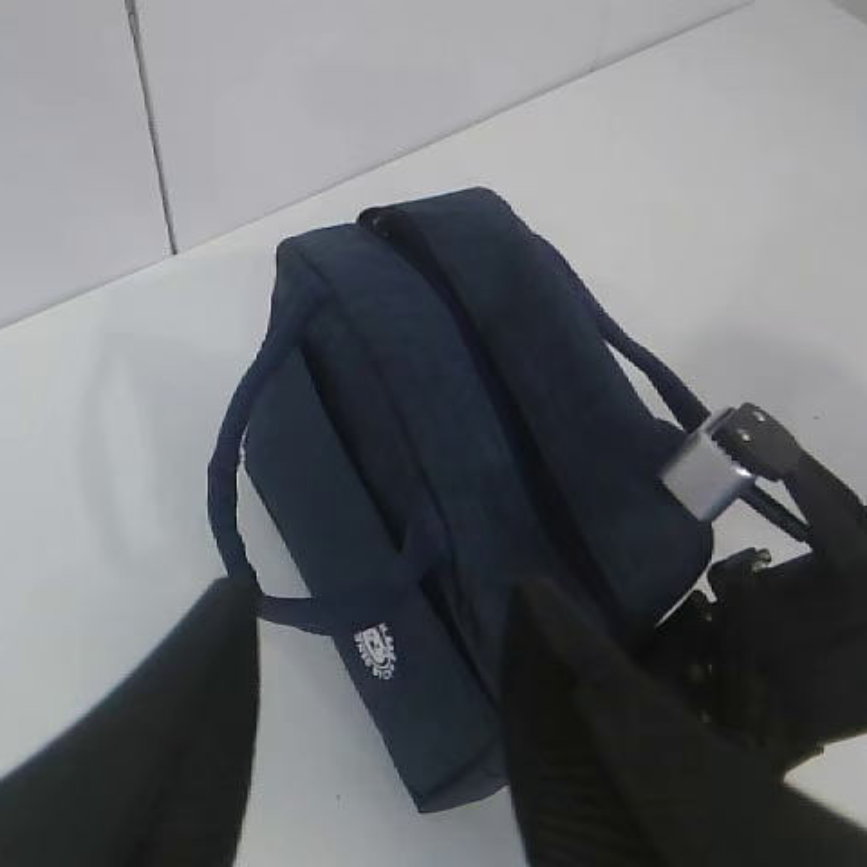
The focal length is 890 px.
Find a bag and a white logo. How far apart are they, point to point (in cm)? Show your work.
Bag: at (456, 443), depth ≈ 32.5 cm
White logo: at (374, 642), depth ≈ 35.7 cm
Offset across the image ≈ 8.6 cm
Depth offset = 35.7 - 32.5 = 3.2 cm
Total distance = √(offset across the image² + depth offset²) = √(8.6² + 3.2²) = 9.2 cm
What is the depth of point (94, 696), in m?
0.433
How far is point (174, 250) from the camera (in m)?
0.594
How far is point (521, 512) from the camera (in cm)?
32.1
